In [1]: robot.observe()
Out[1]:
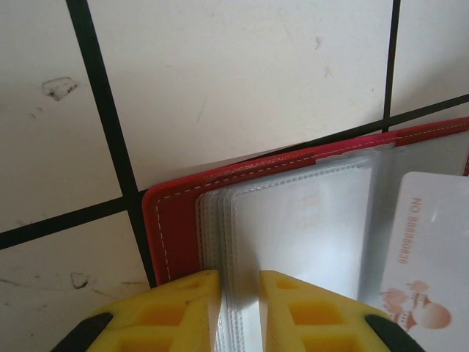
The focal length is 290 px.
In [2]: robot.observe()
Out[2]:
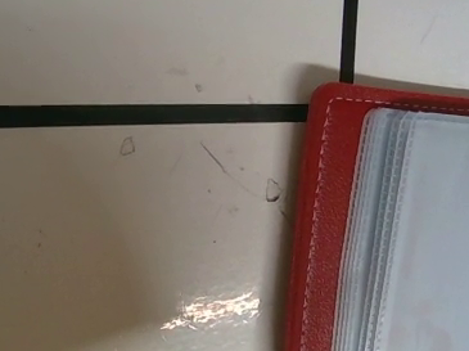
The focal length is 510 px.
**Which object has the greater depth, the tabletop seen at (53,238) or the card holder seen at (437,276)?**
The card holder lies farther out.

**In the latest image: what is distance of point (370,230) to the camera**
It's roughly 122 millimetres from the lens.

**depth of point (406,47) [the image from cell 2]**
It's 127 millimetres away.

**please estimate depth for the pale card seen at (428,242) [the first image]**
About 96 millimetres.

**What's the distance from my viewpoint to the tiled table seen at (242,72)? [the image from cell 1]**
Around 80 millimetres.

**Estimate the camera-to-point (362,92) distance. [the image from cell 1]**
Approximately 104 millimetres.

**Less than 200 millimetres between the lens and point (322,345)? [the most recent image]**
Yes

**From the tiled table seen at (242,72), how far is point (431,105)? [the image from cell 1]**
I get 96 millimetres.

